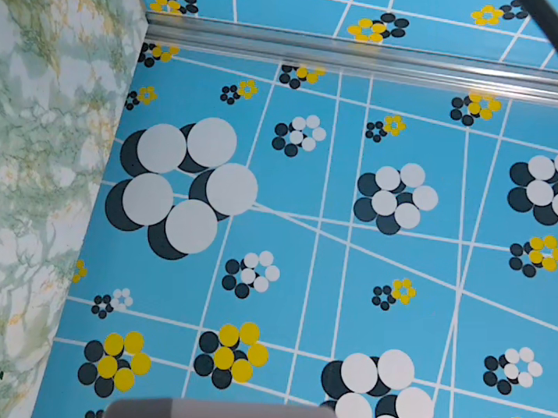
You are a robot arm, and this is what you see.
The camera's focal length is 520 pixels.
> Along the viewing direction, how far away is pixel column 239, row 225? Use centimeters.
Estimated at 79.5 cm.
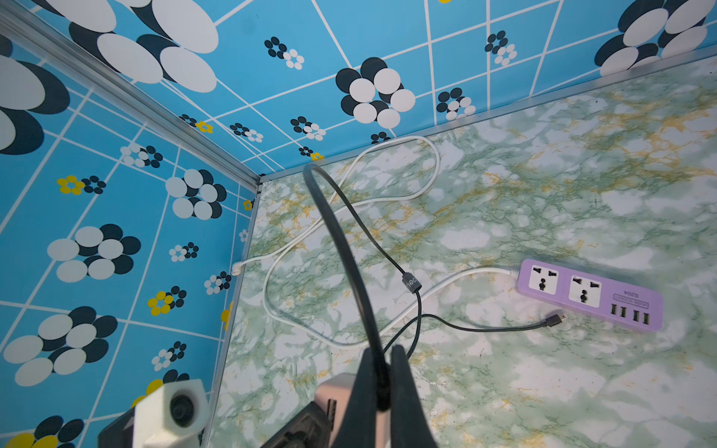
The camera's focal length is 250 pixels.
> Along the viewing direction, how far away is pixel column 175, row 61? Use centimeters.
Estimated at 48.1 cm.
